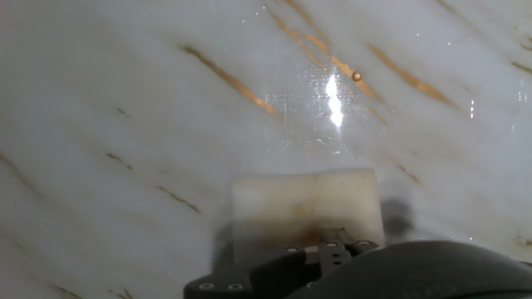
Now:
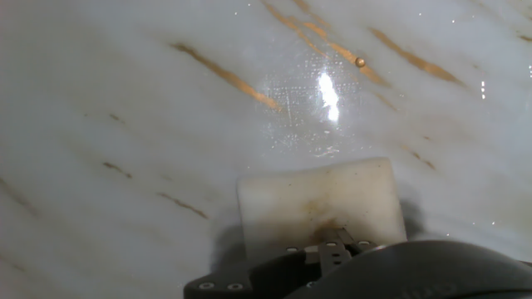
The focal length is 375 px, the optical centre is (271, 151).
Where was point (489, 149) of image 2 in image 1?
[472, 169]
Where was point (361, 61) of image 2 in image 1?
[357, 76]
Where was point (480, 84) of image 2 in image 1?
[469, 105]
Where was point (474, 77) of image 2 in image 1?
[464, 98]
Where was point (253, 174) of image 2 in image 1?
[247, 174]
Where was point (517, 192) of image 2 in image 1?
[496, 211]
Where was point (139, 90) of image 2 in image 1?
[145, 86]
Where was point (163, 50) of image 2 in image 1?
[171, 50]
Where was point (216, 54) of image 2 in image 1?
[221, 58]
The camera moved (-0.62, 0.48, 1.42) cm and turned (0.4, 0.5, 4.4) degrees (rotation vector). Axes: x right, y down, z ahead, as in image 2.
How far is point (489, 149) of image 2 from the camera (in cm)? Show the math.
Match in image 1: (472, 169)
Lens distortion: small
Corrected for the turn = (472, 169) rotated by (-0.4, -0.5, -4.4) degrees = (469, 156)
Shift in x = 469 − 489 = -20 px
Pixels from centre = 469 − 271 = 198 px
Depth = (focal length × move right − pixels from centre × move ahead) / shift = (375 × (-0.62) − 198 × 1.42) / (-20) = (-232.5 − 281.16) / (-20) = -513.66 / (-20) = 25.7 cm
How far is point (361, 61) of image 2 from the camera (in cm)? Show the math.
Match in image 1: (357, 76)
Lens distortion: small
Corrected for the turn = (357, 76) rotated by (-0.4, -0.5, -4.4) degrees = (348, 73)
Shift in x = 348 − 361 = -13 px
Pixels from centre = 348 − 271 = 77 px
Depth = (focal length × move right − pixels from centre × move ahead) / shift = (375 × (-0.62) − 77 × 1.42) / (-13) = (-232.5 − 109.34) / (-13) = -341.84 / (-13) = 26.3 cm
